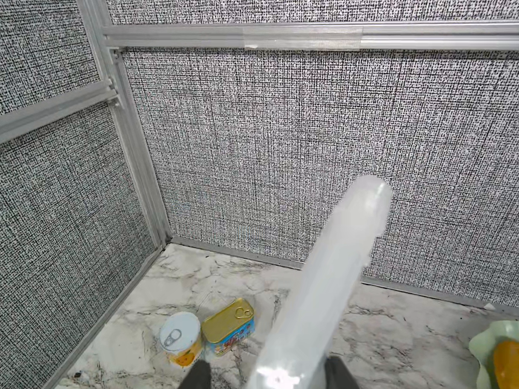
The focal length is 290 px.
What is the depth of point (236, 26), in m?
0.476
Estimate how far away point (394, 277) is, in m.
0.664
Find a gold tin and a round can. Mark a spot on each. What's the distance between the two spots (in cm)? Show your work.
Gold tin: pixel (228, 326), depth ≈ 54.0 cm
Round can: pixel (180, 335), depth ≈ 51.6 cm
Difference in the image plane ≈ 8.4 cm
Depth difference = 54.0 - 51.6 = 2.4 cm
Distance = √(difference in the image plane² + depth difference²) = √(8.4² + 2.4²) = 8.7 cm
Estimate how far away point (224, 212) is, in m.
0.728
